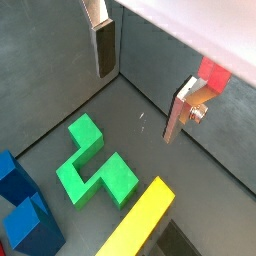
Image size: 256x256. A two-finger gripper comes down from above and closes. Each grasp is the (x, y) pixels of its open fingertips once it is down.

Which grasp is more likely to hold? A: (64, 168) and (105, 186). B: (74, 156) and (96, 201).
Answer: B

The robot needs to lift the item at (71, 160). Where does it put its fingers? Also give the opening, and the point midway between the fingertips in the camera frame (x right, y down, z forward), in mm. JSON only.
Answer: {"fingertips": [[68, 134], [90, 161]], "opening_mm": 73, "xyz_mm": [-96, 28, 328]}

